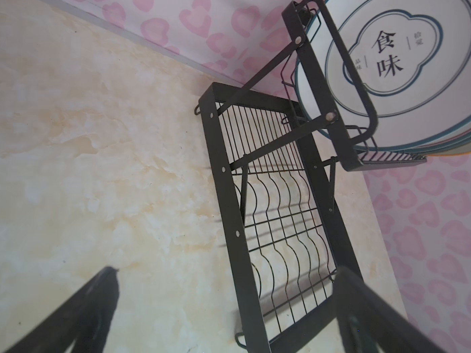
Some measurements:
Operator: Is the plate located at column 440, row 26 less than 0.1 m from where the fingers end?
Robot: No
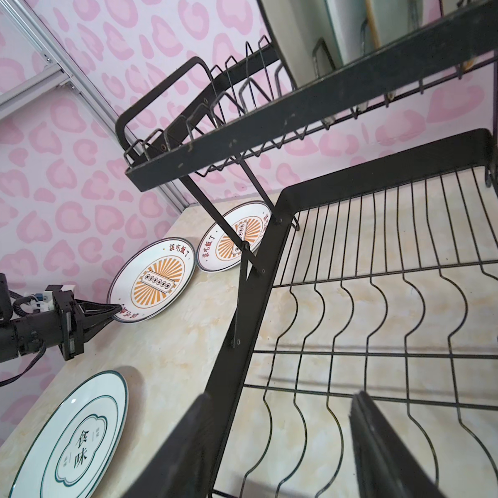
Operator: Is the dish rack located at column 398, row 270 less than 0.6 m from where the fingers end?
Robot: Yes
